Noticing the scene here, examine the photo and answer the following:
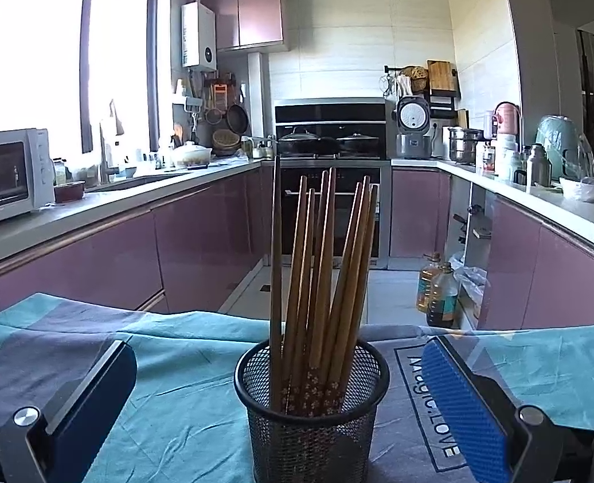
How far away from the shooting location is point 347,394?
0.207 metres

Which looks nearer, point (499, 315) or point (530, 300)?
point (530, 300)

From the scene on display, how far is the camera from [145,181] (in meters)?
1.594

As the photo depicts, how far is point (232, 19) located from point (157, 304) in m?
2.263

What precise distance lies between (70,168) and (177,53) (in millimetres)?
1283

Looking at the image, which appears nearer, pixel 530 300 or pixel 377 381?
pixel 377 381

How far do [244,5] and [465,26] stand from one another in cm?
165.8

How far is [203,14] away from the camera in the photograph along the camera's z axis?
83.79 inches

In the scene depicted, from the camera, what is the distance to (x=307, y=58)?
100.72 inches

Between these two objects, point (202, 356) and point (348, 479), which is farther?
point (202, 356)

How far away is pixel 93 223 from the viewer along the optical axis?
2.780 feet

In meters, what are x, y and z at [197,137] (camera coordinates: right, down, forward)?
(-0.711, -0.754, 2.404)

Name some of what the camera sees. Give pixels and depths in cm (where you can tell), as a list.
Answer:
- chopsticks (321, 285): 22.1 cm
- mesh cup (312, 428)

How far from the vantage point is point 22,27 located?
98.2 centimetres

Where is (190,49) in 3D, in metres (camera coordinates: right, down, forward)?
(-0.729, -1.356, 2.143)

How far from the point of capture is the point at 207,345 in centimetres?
35.5

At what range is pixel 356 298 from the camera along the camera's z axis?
22.2 cm

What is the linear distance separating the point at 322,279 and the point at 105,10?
85.65 inches
